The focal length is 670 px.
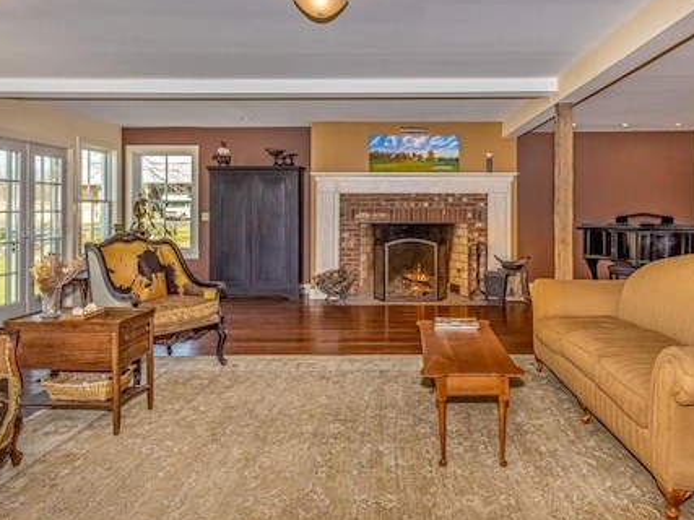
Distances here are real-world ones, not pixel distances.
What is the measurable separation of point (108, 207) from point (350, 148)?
3602 millimetres

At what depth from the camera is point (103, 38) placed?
4947 millimetres

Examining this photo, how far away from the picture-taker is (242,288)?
9.38m

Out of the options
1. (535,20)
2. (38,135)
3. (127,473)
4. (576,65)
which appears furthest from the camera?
(38,135)

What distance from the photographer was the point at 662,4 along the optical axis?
416 centimetres

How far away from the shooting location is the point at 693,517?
102 inches

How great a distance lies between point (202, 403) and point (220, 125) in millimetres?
6549

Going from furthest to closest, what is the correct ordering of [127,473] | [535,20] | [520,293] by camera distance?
[520,293]
[535,20]
[127,473]

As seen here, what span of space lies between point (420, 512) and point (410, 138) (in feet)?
24.5

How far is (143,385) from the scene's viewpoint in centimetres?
410

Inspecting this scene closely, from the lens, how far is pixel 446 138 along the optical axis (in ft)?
31.2

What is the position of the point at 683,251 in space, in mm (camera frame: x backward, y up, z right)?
(-7588, 90, 3691)

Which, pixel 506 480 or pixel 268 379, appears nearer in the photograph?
pixel 506 480

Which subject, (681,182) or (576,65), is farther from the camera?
(681,182)

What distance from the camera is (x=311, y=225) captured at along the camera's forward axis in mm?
9657

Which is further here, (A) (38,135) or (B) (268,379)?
(A) (38,135)

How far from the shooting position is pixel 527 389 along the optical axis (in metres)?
4.46

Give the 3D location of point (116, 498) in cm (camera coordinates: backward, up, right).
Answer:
(-267, -98, -95)

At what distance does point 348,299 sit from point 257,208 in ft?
5.92

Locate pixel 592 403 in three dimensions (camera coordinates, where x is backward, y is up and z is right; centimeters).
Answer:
(-353, -75, 127)

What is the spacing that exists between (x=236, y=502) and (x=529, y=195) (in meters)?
8.15

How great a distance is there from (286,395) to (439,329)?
3.48ft

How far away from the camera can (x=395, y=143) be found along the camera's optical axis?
31.2ft
